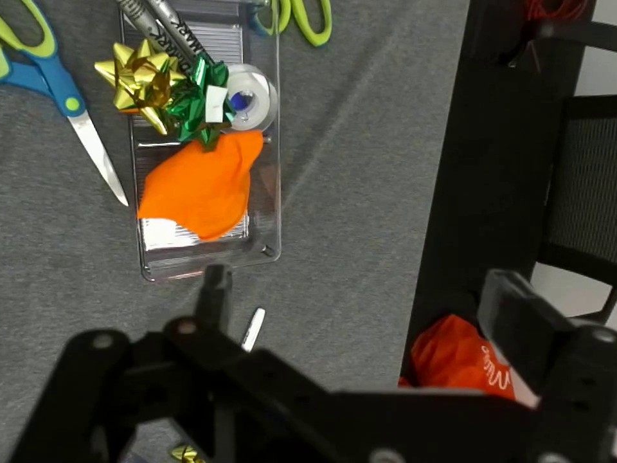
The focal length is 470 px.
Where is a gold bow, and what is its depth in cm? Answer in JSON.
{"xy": [143, 74], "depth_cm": 32.8}
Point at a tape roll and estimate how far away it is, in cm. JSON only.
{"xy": [251, 90], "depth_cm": 38.6}
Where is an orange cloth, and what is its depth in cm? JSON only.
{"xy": [197, 185], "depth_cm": 37.6}
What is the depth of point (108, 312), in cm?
43.9
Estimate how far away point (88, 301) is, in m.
0.428
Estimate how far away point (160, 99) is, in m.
0.337
